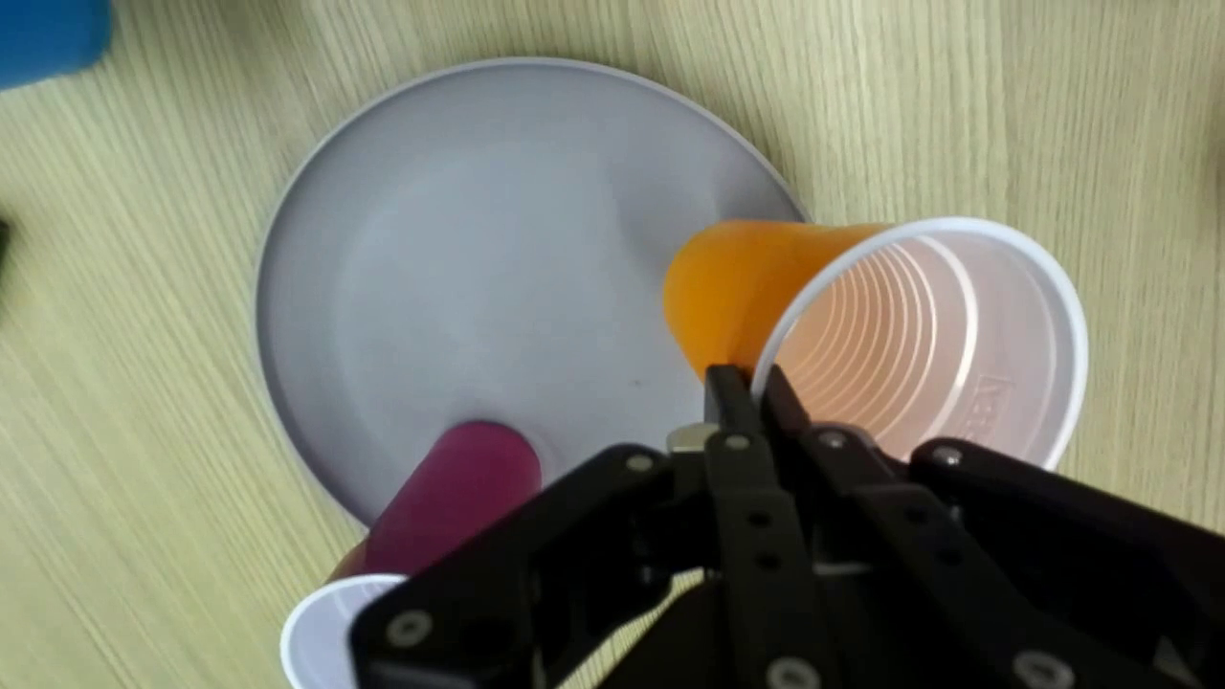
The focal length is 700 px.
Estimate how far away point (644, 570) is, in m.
0.125
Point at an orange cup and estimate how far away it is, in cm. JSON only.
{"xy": [916, 317], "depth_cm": 20.2}
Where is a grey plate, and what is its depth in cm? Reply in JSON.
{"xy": [495, 207], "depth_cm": 30.3}
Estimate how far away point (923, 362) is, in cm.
20.1
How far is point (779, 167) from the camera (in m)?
0.294
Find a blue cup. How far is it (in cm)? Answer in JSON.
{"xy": [53, 30], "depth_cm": 24.2}
